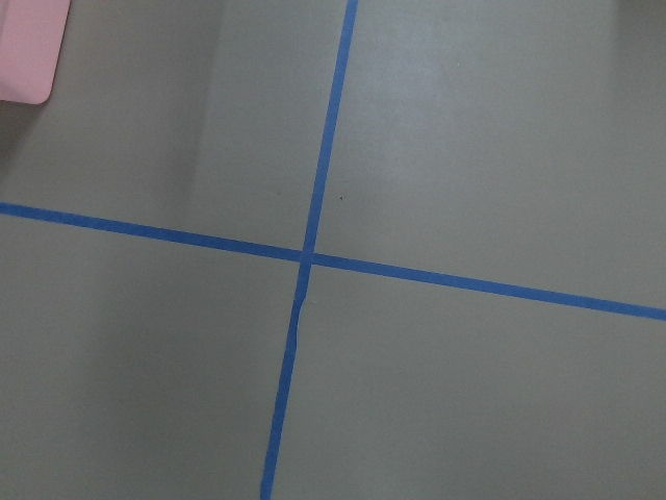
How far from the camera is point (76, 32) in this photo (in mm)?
427

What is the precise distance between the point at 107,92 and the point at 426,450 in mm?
412

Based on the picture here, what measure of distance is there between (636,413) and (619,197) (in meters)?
0.192

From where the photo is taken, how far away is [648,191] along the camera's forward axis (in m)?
0.444

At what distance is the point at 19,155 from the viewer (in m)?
0.410

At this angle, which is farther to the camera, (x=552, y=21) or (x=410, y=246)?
(x=552, y=21)

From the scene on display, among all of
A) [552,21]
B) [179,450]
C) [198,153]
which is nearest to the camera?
[179,450]

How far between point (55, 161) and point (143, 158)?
7.3 cm

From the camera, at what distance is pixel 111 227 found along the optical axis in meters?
0.408

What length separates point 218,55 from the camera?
433mm

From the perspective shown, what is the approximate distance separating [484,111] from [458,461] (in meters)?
0.309

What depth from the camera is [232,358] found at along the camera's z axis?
0.401 metres

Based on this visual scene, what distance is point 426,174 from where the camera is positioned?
1.416 feet

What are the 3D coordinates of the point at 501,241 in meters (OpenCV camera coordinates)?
(0.149, -0.007, 0.429)

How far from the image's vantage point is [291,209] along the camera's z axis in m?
0.420

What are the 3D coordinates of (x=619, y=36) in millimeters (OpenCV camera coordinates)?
(275, -204, 461)

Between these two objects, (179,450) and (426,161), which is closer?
(179,450)

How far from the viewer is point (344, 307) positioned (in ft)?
1.354

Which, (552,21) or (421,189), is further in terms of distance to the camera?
(552,21)

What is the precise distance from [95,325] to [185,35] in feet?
0.870

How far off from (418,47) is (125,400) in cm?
40.1

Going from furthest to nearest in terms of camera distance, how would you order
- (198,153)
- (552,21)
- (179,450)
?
(552,21)
(198,153)
(179,450)

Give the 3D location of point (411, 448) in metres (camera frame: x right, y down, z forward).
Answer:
(0.065, 0.167, 0.402)
